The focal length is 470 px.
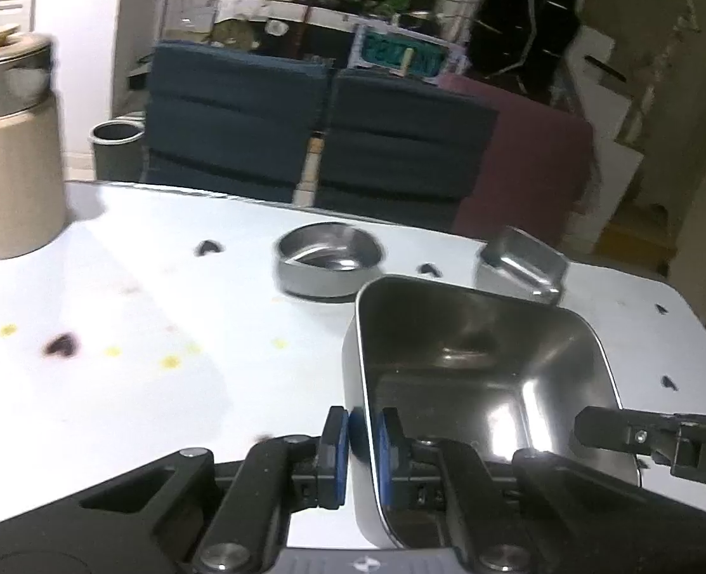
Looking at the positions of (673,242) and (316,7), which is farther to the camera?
(673,242)

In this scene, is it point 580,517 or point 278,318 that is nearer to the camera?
point 580,517

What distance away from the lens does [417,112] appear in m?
0.960

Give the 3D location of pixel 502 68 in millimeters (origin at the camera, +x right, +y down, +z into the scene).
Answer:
(636, -947, 1815)

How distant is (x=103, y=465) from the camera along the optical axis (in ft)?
0.950

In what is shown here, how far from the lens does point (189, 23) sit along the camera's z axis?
2.050 m

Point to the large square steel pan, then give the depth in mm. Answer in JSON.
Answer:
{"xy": [467, 371], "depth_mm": 220}

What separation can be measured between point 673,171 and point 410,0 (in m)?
1.990

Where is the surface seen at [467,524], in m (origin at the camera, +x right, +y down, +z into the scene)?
(0.018, 0.037, 0.065)

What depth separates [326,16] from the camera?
1.772m

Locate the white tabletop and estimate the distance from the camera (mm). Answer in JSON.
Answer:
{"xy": [125, 326], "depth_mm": 396}

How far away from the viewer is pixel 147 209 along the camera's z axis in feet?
1.778

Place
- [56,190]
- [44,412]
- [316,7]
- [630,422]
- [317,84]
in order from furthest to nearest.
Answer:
[316,7] → [317,84] → [56,190] → [44,412] → [630,422]

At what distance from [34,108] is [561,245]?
2.629 meters

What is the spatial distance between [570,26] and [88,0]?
2.076 meters

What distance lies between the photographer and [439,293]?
0.652 feet

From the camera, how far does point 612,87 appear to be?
1908mm

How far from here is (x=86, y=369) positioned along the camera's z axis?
0.348m

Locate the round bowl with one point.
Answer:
[328,261]

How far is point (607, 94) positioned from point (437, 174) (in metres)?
1.511
